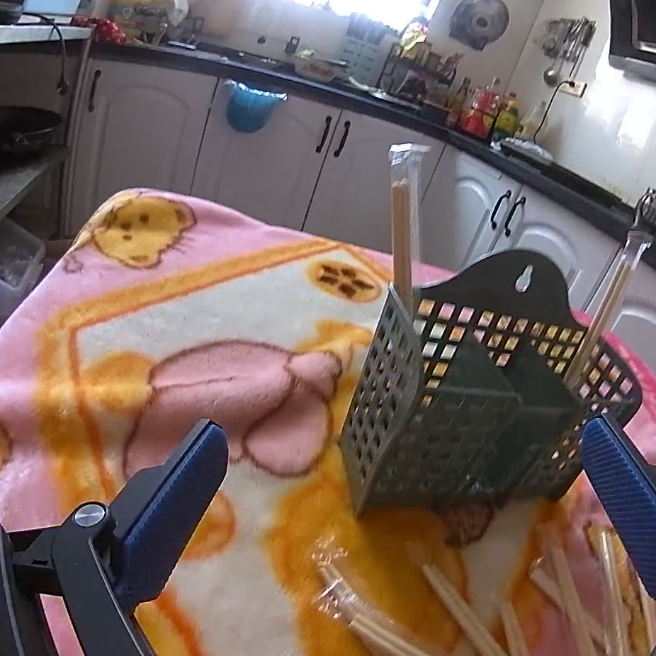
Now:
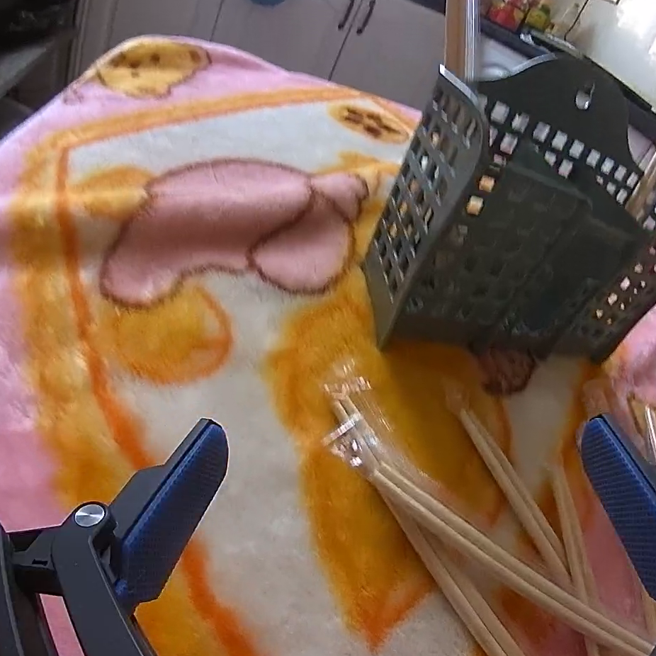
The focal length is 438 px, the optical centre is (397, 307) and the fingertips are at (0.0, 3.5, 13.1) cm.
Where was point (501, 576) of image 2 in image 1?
out of view
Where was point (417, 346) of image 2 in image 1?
[388, 512]
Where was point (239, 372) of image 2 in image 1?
[243, 547]
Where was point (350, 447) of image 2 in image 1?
[333, 605]
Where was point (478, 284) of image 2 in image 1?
[432, 466]
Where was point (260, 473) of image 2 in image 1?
[266, 623]
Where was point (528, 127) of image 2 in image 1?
[473, 318]
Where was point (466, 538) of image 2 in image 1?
out of view
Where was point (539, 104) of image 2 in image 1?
[482, 296]
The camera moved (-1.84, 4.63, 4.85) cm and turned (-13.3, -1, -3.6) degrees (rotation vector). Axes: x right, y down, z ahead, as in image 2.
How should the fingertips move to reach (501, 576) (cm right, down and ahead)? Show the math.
Same point in image 1: out of view, so can't triangulate
Depth: about 13.7 cm
Right of the camera: about 3.8 cm
Down from the camera: about 10.0 cm
Offset = (right, down, depth) - fingertips = (3.8, 10.0, 13.7) - (0.0, 3.5, 13.1) = (3.8, 6.5, 0.6) cm
Would the fingertips close on that exact spot? no
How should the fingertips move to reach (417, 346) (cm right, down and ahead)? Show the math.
Same point in image 1: (388, 512)
Lens distortion: too large to triangulate
Depth: about 22.4 cm
Right of the camera = (x - centre x) * depth / focal length = (417 - 397) * 22.4 / 438 = 1.0 cm
Down from the camera = (y - centre y) * depth / focal length = (346 - 307) * 22.4 / 438 = 2.0 cm
Offset = (right, down, depth) - fingertips = (1.0, 2.0, 22.4) - (0.0, 3.5, 13.1) = (1.0, -1.5, 9.3) cm
Would the fingertips close on that exact spot? no
